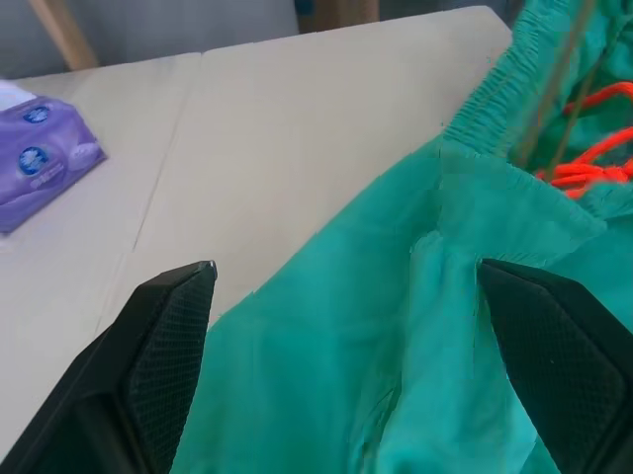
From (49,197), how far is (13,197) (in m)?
0.028

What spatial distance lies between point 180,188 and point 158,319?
29.0cm

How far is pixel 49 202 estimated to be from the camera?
34.7cm

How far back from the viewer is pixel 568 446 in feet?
0.223

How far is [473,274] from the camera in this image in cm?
10.2

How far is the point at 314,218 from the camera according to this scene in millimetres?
280

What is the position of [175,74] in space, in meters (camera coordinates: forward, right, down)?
(0.502, -0.185, -0.215)

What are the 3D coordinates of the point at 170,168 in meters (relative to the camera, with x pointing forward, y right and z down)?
(0.359, -0.136, -0.065)

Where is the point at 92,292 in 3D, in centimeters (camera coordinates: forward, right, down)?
(27.0, -15.8, 3.9)

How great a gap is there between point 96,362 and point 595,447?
0.081 meters

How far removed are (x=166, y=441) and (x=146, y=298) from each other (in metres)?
0.026

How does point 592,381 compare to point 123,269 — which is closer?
point 592,381

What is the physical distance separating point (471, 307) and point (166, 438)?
0.076m

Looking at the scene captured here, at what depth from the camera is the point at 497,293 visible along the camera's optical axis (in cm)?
9.3

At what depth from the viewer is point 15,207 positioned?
323mm

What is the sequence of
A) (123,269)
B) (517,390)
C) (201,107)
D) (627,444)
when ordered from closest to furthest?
(627,444) < (517,390) < (123,269) < (201,107)

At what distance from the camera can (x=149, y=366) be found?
0.207 ft

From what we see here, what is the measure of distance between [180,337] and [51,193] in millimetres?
349

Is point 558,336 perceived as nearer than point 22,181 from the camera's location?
Yes

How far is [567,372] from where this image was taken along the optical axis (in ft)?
0.222

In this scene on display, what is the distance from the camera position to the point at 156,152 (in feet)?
1.254

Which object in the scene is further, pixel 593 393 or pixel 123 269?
pixel 123 269

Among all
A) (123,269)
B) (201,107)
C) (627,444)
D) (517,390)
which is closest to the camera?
(627,444)
